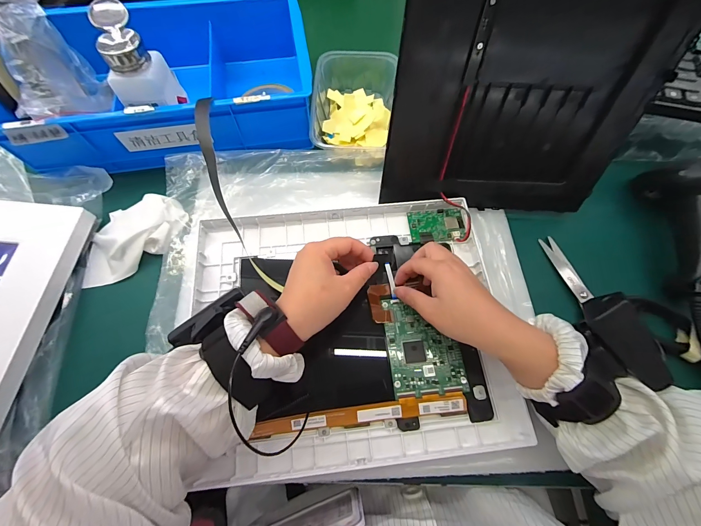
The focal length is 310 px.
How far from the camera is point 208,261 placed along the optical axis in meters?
0.336

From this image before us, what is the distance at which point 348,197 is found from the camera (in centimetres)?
37.7

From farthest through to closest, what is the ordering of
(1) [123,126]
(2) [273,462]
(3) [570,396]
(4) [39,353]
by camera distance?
(1) [123,126] > (4) [39,353] > (2) [273,462] > (3) [570,396]

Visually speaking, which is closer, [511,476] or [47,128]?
[511,476]

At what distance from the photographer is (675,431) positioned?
7.86 inches

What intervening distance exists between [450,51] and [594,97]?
5.80 inches

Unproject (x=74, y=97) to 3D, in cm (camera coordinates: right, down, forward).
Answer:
(-30.8, -18.5, 34.2)

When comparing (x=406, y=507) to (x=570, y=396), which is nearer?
(x=570, y=396)

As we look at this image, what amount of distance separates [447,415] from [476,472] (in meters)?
0.051

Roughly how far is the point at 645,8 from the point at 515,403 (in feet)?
1.130

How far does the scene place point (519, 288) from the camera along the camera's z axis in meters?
0.335

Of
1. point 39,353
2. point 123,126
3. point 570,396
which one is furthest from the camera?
point 123,126

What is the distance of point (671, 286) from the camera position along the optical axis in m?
0.337

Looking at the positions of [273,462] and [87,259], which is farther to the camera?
[87,259]

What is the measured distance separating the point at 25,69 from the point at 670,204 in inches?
27.85

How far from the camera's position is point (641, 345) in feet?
0.747

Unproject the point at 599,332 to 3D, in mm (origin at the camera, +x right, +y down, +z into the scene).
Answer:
(187, 52, 229)

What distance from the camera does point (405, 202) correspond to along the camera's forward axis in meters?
0.352

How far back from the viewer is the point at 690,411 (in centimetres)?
21.2

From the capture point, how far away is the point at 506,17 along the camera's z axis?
0.240 m

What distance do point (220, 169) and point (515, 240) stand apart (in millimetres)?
362

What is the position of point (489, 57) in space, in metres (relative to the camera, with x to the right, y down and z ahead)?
(0.117, -0.173, 0.258)

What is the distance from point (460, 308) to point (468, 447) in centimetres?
12.9
